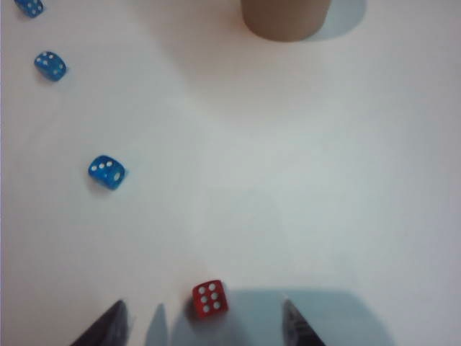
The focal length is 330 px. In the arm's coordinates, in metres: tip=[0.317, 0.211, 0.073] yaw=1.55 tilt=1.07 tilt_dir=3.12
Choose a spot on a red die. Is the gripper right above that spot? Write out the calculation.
Red die: at (209, 295)
Going straight down, the gripper lands at: (210, 312)
Offset right in the image ≈ -0.001 m
Offset up in the image ≈ 0.005 m
Image right, in the arm's axes = (cos(yaw), sin(yaw)) = (cos(1.55), sin(1.55)) = (0.021, 1.000)
Image up, in the arm's axes = (-sin(yaw), cos(yaw)) = (-1.000, 0.021)
Move = offset right × image right + offset up × image up = -0.001 × (0.021, 1.000) + 0.005 × (-1.000, 0.021) = (-0.005, -0.001) m
Target = tip + move = (0.317, 0.211) + (-0.005, -0.001) = (0.312, 0.210) m
Length of the move = √((-0.005)² + (-0.001)²) = 0.005 m
Lined up (within 0.02 m)? 0.005 < 0.02, so yes
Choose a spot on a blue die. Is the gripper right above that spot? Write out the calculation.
Blue die: at (106, 171)
Going straight down, the gripper lands at: (210, 312)
Offset right in the image ≈ -0.050 m
Offset up in the image ≈ 0.058 m
Image right, in the arm's axes = (cos(yaw), sin(yaw)) = (cos(1.55), sin(1.55)) = (0.021, 1.000)
Image up, in the arm's axes = (-sin(yaw), cos(yaw)) = (-1.000, 0.021)
Move = offset right × image right + offset up × image up = -0.050 × (0.021, 1.000) + 0.058 × (-1.000, 0.021) = (-0.059, -0.049) m
Target = tip + move = (0.317, 0.211) + (-0.059, -0.049) = (0.258, 0.162) m
Length of the move = √((-0.059)² + (-0.049)²) = 0.077 m
Lined up (within 0.02 m)? 0.077 ≥ 0.02, so no
